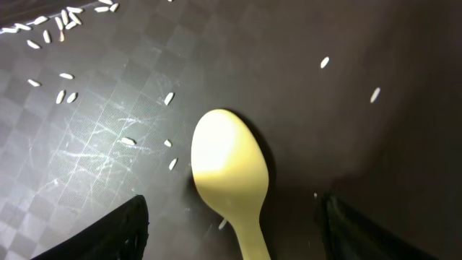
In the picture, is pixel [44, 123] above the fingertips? yes
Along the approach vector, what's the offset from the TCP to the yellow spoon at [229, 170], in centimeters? 2.0 cm
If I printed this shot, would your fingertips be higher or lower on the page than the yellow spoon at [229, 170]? lower
